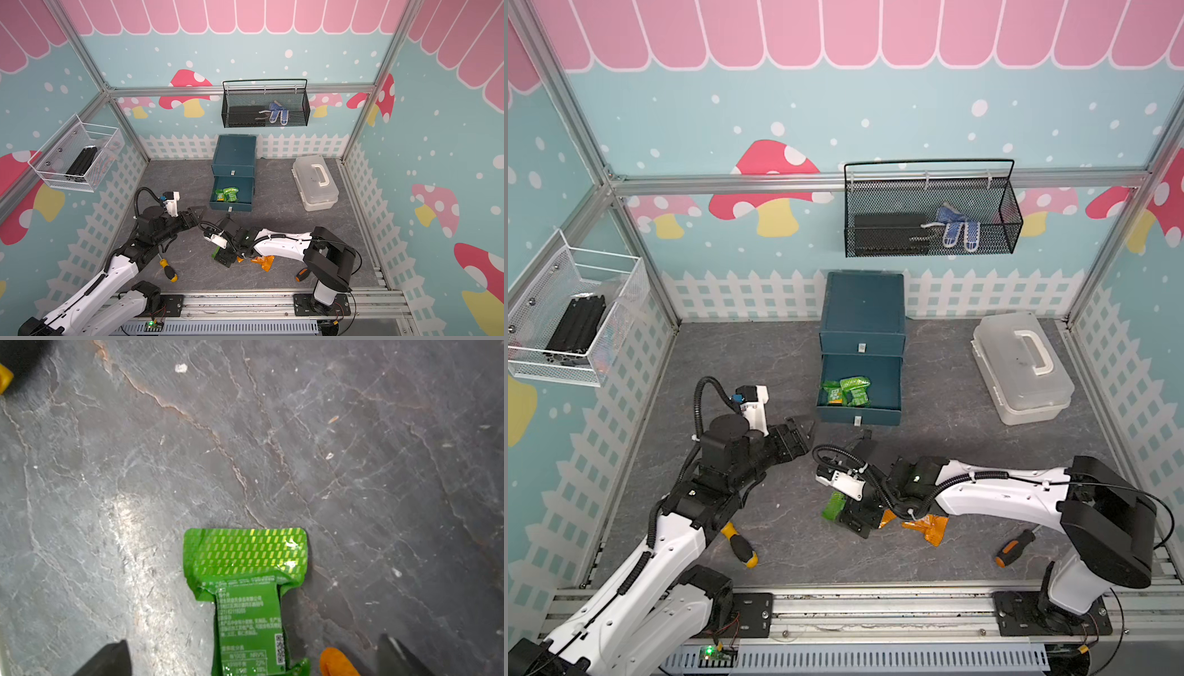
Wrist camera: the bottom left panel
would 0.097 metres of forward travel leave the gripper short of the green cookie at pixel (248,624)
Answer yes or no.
No
